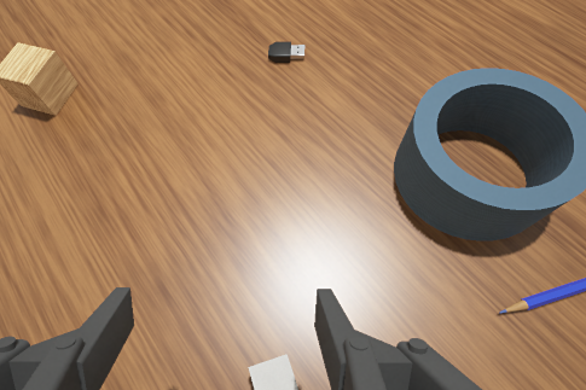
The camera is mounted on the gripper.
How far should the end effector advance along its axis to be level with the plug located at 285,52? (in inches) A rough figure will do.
Around 9 inches forward.

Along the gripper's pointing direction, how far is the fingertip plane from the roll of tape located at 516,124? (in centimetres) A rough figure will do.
Around 15 centimetres forward.

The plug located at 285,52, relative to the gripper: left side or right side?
Right, as far as I can tell.

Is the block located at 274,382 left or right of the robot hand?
That's right.

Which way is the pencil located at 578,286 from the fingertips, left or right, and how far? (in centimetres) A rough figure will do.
Estimate: 20 centimetres to the right.

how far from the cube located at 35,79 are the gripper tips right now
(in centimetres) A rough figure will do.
27 centimetres.

